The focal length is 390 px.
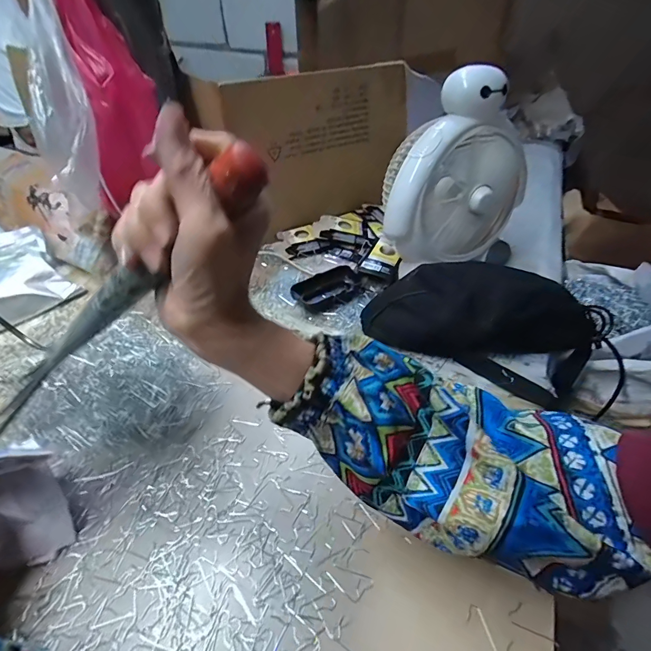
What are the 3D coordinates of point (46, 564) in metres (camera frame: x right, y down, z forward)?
(-0.233, 0.200, 0.322)

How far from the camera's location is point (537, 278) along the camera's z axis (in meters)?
0.495

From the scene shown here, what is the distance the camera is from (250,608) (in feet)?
0.987

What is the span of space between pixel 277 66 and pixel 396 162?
1.468 m

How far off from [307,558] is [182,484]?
0.455 feet

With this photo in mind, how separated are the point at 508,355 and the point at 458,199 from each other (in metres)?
0.243

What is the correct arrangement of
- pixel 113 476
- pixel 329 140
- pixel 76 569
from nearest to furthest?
pixel 76 569 → pixel 113 476 → pixel 329 140

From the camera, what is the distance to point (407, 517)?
26.2 centimetres

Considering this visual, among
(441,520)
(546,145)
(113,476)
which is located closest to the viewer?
(441,520)

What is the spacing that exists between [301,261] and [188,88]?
0.291m

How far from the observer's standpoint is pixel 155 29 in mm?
474

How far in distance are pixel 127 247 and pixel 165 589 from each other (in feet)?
0.899

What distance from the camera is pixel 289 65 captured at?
5.347ft

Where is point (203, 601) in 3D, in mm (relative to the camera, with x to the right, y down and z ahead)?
(-96, 218, 304)

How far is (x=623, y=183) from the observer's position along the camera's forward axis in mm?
1271

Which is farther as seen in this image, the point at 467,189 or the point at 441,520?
the point at 467,189

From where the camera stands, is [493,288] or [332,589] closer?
[332,589]

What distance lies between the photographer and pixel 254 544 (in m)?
0.335

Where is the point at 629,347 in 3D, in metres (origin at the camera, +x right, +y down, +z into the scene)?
(0.415, 0.030, 0.526)

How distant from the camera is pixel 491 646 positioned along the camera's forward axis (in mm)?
285

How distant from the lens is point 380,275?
1.956 ft

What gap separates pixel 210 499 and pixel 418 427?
22.1 cm
